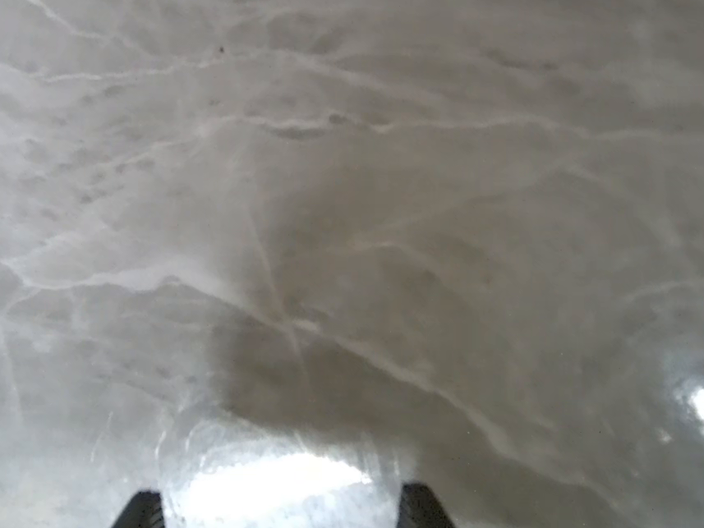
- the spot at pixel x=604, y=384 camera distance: 10.0 centimetres
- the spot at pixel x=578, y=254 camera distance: 9.5 centimetres
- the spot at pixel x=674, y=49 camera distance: 8.6 centimetres
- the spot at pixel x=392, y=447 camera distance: 10.9 centimetres
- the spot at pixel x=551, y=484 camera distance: 10.6 centimetres
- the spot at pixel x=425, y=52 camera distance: 9.0 centimetres
